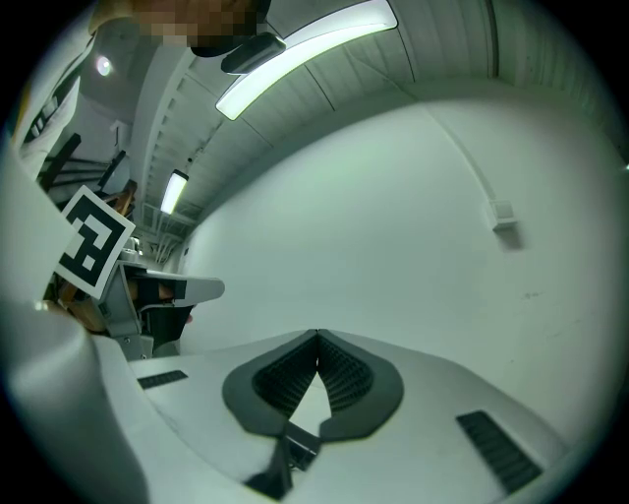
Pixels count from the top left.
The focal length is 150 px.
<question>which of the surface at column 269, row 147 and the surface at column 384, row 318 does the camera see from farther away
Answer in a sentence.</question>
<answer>The surface at column 269, row 147 is further away.</answer>
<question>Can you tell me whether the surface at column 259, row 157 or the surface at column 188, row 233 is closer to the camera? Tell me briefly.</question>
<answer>Going with the surface at column 259, row 157.</answer>
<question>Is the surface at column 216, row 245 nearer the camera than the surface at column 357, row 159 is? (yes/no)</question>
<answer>no</answer>
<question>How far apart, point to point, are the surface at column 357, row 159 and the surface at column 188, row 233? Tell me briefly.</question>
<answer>Roughly 3.70 m.</answer>
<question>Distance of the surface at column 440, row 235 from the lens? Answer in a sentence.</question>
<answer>It's about 0.41 m away.</answer>
